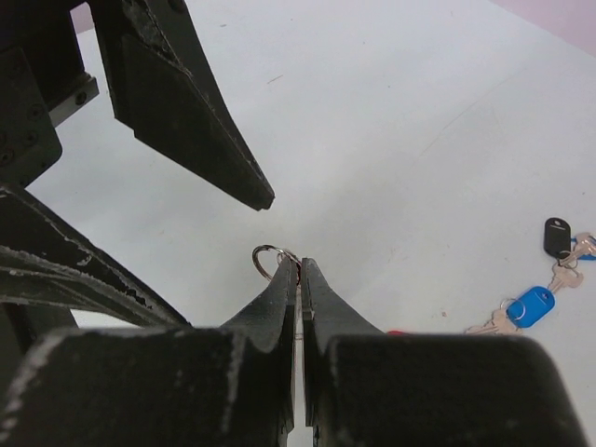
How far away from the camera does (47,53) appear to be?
12.7 cm

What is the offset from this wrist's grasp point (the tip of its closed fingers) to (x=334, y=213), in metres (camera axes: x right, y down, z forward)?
(0.033, -0.029, 0.206)

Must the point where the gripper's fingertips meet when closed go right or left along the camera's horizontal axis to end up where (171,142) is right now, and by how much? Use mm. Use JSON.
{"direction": "left", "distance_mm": 51}

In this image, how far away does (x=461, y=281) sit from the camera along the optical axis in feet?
1.059

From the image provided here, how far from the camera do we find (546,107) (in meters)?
0.440

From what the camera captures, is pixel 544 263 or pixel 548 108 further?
pixel 548 108

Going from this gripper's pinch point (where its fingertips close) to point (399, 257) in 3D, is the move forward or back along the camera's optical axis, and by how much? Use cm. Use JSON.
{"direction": "forward", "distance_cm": 18.4}

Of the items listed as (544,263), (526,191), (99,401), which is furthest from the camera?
(526,191)

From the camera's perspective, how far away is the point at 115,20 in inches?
4.49

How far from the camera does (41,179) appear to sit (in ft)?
1.209

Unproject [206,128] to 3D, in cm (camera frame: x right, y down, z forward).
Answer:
(-3.5, -3.5, 13.2)

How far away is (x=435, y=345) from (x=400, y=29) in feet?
1.898

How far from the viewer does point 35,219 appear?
8.6 cm

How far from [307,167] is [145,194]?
0.166 m

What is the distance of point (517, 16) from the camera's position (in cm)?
53.7

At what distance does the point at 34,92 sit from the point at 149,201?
24.8 cm

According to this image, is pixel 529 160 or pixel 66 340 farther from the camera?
pixel 529 160

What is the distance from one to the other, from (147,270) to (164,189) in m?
0.088

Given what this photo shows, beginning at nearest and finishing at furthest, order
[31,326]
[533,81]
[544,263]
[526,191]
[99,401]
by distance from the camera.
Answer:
[99,401] → [31,326] → [544,263] → [526,191] → [533,81]

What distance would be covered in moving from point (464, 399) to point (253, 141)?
0.391 metres

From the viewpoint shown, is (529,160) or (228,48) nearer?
(529,160)

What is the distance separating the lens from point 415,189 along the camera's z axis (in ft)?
1.222

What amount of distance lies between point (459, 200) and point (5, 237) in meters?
0.365

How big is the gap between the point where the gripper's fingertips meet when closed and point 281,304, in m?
0.053

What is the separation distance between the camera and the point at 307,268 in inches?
5.13

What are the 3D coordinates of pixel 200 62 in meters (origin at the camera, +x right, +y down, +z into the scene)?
(-0.034, -0.056, 0.123)

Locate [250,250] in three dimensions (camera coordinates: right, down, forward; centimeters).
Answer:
(-4.7, 2.2, 33.3)
